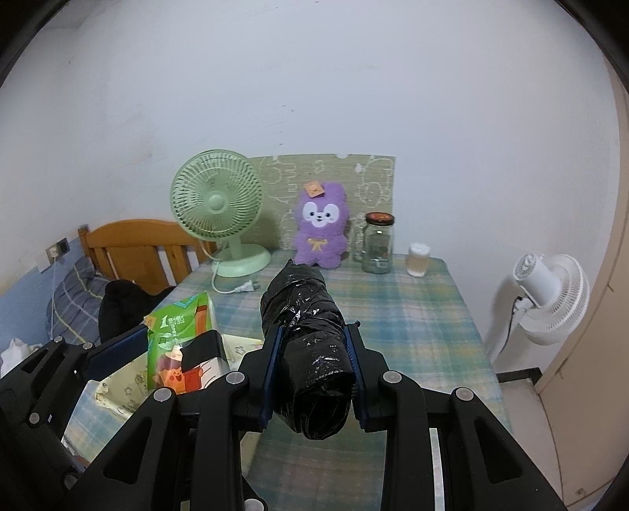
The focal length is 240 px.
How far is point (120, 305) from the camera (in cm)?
70.5
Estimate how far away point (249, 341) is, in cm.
28.4
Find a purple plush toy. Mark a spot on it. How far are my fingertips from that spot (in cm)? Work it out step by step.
Where the fingertips would meet: pixel (314, 337), depth: about 12.9 cm
Purple plush toy: pixel (322, 217), depth: about 59.1 cm
Forward = object depth - fingertip depth = 59.1 - 12.9 = 46.2 cm
Right of the fingertips: about 2.3 cm
Down from the fingertips: about -16.8 cm
Total distance = sqrt(forward^2 + right^2 + down^2) = sqrt(46.2^2 + 2.3^2 + (-16.8)^2) = 49.2 cm
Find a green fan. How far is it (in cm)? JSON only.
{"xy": [217, 188], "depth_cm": 47.3}
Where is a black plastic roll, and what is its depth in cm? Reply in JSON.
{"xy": [315, 375], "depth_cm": 7.7}
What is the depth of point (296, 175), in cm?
63.1
